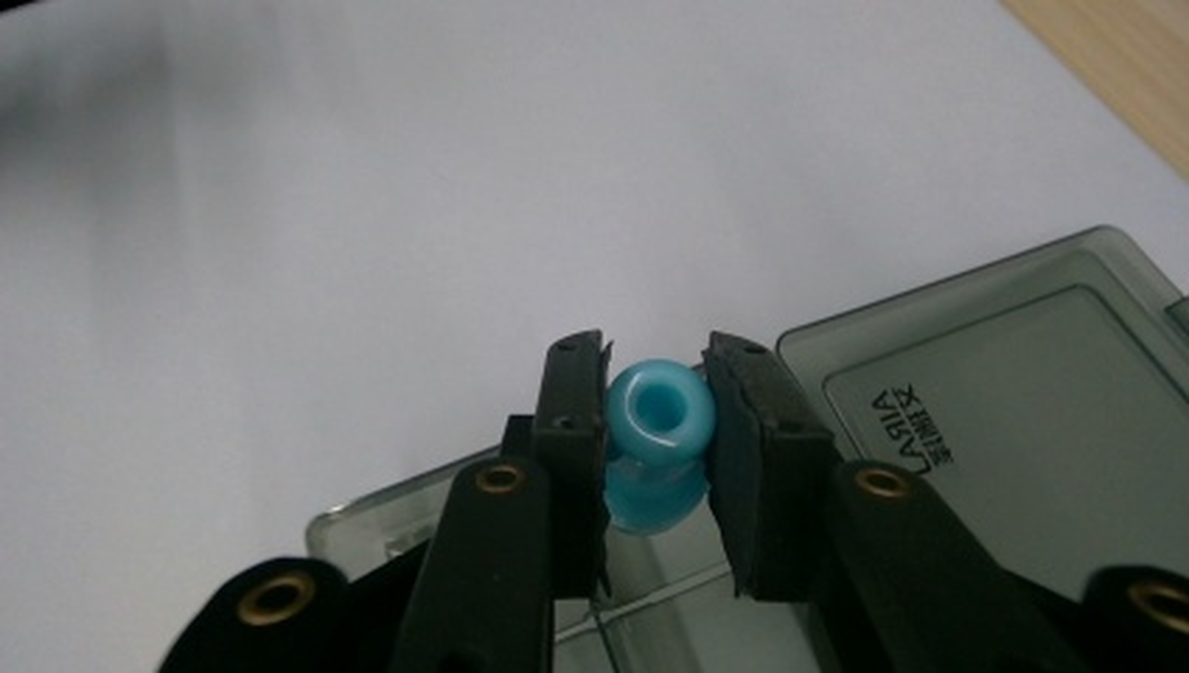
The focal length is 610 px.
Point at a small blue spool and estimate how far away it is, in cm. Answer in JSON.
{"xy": [657, 396], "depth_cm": 9.7}
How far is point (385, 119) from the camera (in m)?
0.270
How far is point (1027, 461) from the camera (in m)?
0.184
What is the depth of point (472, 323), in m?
0.225
